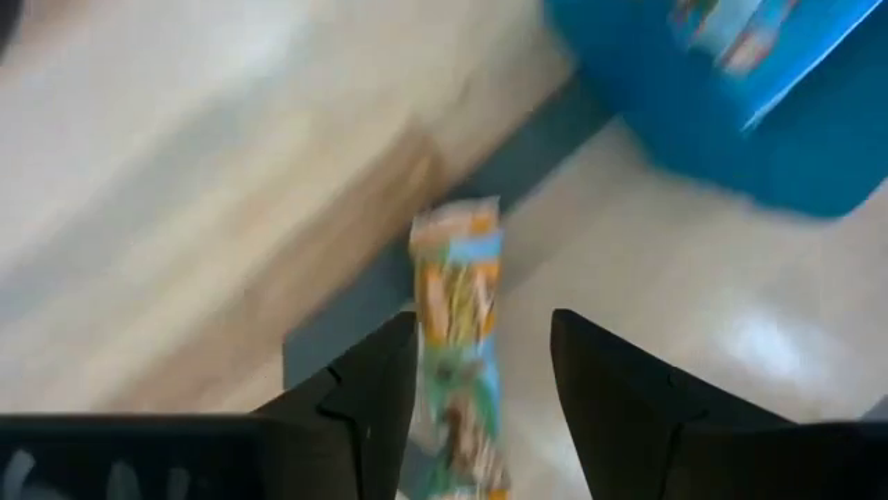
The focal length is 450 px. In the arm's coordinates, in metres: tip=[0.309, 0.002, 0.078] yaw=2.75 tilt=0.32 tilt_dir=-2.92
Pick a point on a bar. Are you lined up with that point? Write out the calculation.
Bar: pixel (458, 313)
Spot straight below the gripper: (428, 276)
Error right in the image ≈ 0.012 m
Error up in the image ≈ -0.016 m
Image right, in the arm's axes = (cos(yaw), sin(yaw)) = (cos(2.75), sin(2.75)) = (-0.924, 0.382)
Image up, in the arm's axes = (-sin(yaw), cos(yaw)) = (-0.382, -0.924)
Move = error right × image right + error up × image up = 0.012 × (-0.924, 0.382) + (-0.016) × (-0.382, -0.924) = (-0.005, 0.019) m
Goal = tip + move = (0.309, 0.002) + (-0.005, 0.019) = (0.304, 0.021) m
Length of the move = √((-0.005)² + 0.019²) = 0.01965 m
Lined up (within 0.02 m)? 0.01965 < 0.02, so yes
